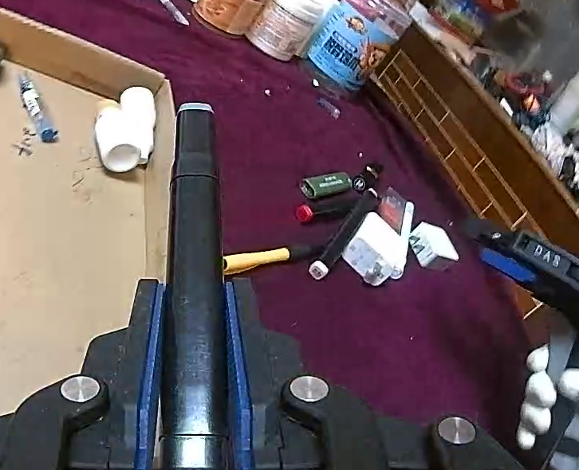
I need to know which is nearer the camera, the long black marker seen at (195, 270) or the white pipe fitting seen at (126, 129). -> long black marker
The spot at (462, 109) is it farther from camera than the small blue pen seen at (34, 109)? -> yes
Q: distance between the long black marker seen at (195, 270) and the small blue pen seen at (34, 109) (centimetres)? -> 23.9
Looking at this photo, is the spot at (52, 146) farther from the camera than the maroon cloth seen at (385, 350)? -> no
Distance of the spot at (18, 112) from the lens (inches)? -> 11.2
